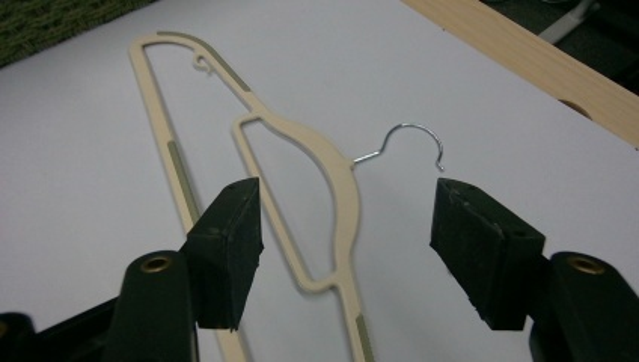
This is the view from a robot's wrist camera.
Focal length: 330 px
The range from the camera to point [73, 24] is 30.4 cm.
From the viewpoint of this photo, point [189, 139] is 26.7 cm away.
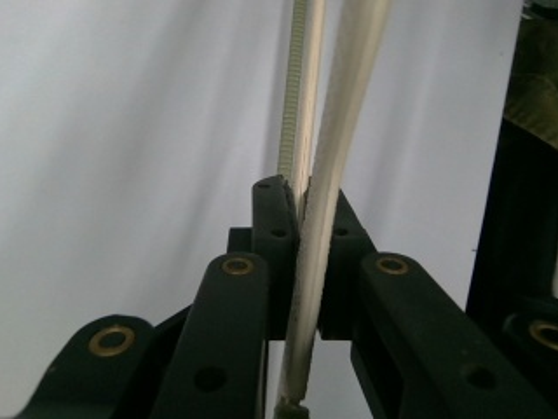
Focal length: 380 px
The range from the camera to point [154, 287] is 14.1 cm.
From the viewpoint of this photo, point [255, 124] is 16.5 cm away.
